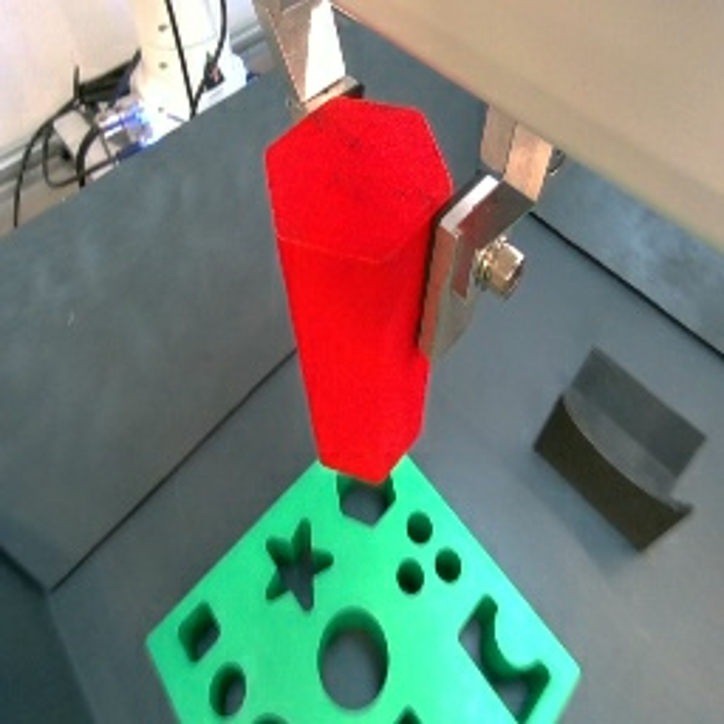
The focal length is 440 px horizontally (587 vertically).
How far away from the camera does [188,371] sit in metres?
0.438

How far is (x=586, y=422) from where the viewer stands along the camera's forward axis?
18.28 inches

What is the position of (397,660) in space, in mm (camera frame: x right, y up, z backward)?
(32, -162, -322)

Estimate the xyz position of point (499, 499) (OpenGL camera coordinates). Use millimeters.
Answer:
(141, -98, -429)

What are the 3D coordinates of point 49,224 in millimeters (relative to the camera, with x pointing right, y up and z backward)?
(-249, 86, -359)

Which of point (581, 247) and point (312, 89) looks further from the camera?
point (581, 247)

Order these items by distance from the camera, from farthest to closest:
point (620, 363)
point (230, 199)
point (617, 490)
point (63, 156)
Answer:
1. point (63, 156)
2. point (620, 363)
3. point (230, 199)
4. point (617, 490)

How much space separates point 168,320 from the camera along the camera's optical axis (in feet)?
1.392

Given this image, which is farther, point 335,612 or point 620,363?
point 620,363

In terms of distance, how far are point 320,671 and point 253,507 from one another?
0.131 meters

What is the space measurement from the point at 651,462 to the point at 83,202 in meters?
0.565

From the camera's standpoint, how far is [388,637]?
32.8 cm

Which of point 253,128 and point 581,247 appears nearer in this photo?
point 253,128

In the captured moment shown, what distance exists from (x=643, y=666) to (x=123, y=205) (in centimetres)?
53.7

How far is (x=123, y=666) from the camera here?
1.184 feet

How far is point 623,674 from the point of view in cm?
36.1

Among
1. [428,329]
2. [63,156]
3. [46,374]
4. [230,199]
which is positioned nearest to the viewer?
[428,329]

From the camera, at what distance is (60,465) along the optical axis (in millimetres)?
377

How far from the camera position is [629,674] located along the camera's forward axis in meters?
0.361

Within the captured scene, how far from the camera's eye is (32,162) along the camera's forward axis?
2.140ft

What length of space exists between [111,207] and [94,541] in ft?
0.742

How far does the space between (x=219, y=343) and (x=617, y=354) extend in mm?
447

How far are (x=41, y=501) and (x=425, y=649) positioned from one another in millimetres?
328
